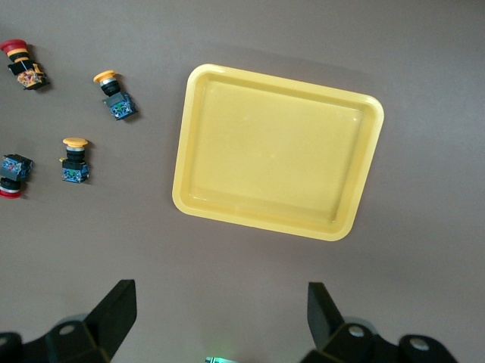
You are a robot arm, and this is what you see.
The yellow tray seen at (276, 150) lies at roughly 0.538 metres from the camera.
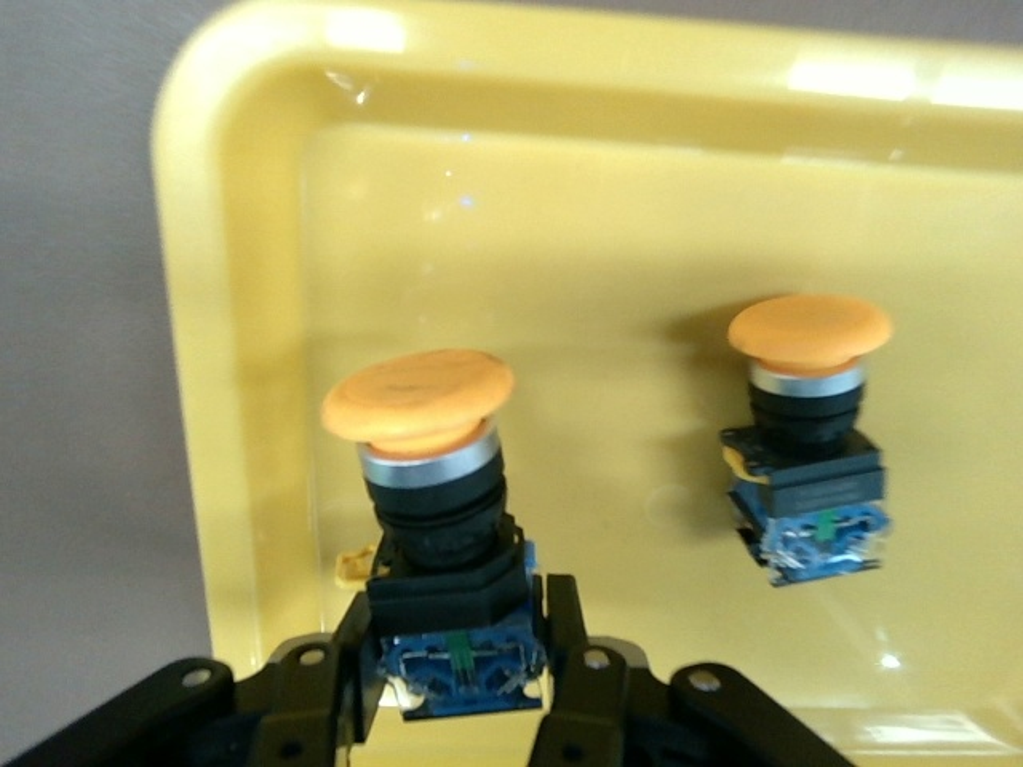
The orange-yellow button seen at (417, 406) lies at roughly 0.127 metres from the camera.
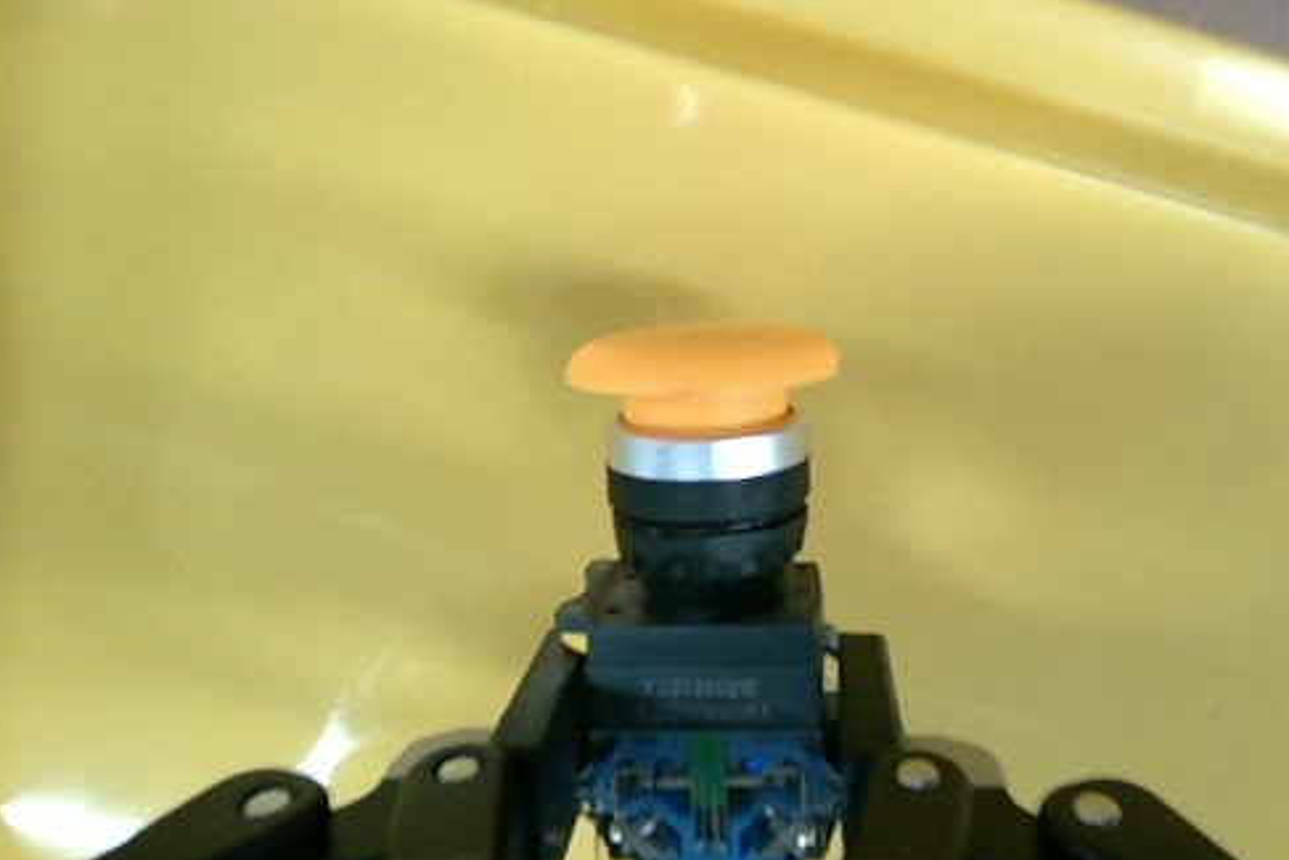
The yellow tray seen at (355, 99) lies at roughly 0.173 metres from the camera.
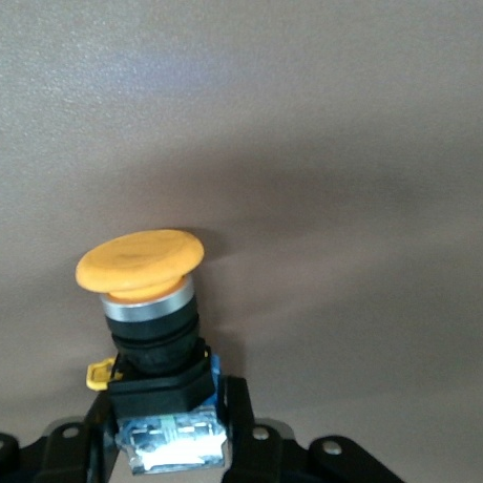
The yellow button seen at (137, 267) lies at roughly 0.120 metres from the camera.
